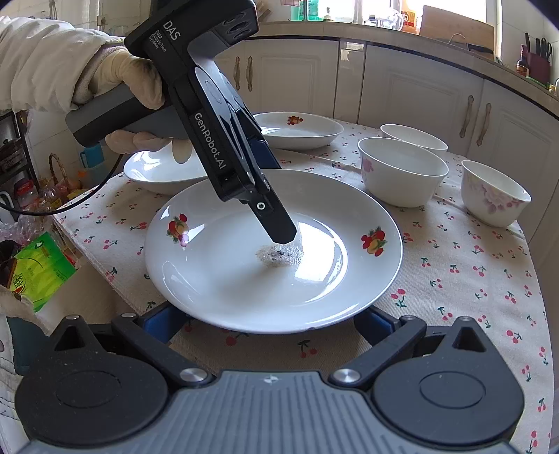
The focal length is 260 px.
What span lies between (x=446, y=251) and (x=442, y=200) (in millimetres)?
111

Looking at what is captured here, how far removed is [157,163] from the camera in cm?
32.9

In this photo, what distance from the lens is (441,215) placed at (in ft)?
0.83

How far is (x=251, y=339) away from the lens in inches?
5.54

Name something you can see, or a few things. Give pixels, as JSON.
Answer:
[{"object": "green packet", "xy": [38, 269]}]

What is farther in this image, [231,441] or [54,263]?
[54,263]

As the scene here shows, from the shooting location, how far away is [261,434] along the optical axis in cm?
3.8

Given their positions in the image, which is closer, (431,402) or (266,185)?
(431,402)

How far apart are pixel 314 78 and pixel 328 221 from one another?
0.76 m

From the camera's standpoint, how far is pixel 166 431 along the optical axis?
37 millimetres

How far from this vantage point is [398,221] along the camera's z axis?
239 millimetres

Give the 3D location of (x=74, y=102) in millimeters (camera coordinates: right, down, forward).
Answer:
(-171, -120, 154)

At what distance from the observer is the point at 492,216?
0.22 m

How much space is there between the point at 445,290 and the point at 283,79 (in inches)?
34.49

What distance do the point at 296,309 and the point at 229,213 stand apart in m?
0.10

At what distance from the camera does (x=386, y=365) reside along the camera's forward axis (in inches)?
2.41

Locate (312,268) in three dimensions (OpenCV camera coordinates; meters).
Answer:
(0.026, 0.018, 0.164)
